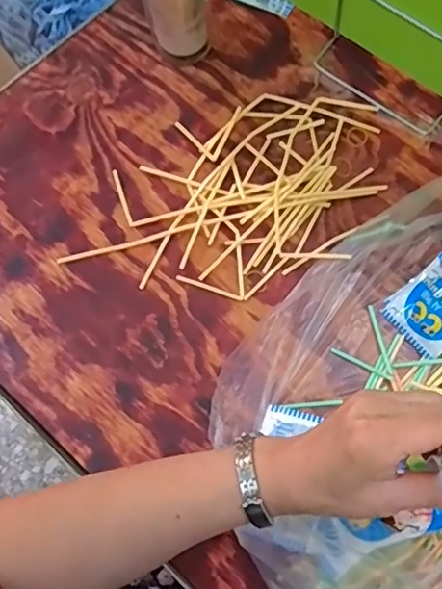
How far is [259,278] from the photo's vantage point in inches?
21.29

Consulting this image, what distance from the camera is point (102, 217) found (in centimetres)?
57.4

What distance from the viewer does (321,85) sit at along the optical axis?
604mm

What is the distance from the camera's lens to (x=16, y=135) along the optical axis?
61.3 cm

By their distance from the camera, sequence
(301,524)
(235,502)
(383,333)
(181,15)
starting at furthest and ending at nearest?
(181,15)
(383,333)
(301,524)
(235,502)

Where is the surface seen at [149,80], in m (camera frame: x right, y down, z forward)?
(-0.072, -0.221, 0.621)

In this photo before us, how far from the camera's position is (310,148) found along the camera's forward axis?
582 mm

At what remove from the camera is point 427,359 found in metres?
0.50

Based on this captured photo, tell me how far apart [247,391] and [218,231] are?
0.516 feet

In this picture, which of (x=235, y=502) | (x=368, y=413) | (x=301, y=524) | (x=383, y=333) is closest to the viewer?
(x=368, y=413)

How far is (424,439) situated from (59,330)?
0.36 metres

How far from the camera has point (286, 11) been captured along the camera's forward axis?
640mm

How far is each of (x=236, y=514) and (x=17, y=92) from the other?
49.8cm

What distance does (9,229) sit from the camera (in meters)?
0.58

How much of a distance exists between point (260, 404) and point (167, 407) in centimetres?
8.4

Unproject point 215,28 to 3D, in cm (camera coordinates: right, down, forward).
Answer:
(-0.4, -28.1, 63.0)

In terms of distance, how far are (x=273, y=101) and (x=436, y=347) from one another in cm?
29.9

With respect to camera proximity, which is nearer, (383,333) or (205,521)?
(205,521)

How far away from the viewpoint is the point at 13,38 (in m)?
0.88

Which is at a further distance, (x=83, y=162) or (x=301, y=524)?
(x=83, y=162)

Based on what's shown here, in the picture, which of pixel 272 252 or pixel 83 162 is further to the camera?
pixel 83 162

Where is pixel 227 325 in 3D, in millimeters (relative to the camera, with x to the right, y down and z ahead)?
(7, 30, 531)

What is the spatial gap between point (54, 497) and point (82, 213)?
301 millimetres
